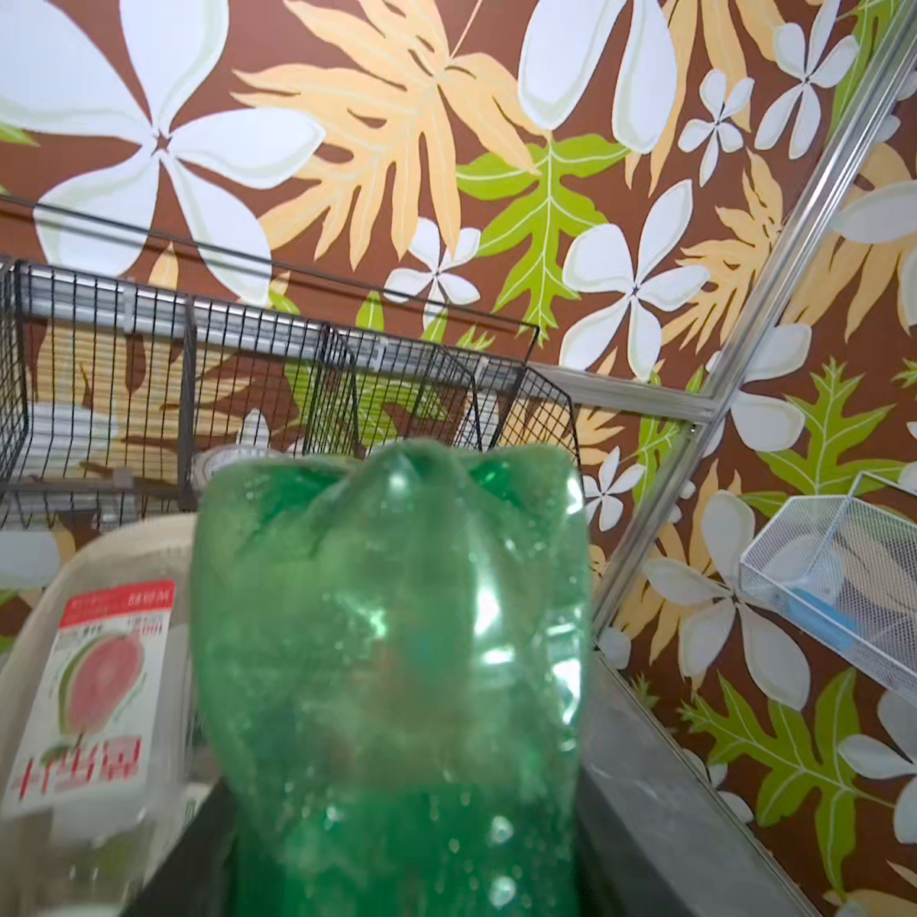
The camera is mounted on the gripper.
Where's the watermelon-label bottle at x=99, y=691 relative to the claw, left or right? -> left
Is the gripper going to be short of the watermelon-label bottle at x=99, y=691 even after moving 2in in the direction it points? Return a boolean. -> True
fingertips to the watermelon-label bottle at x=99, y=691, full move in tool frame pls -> 5.1in left, then 3.8in down, then 3.5in forward
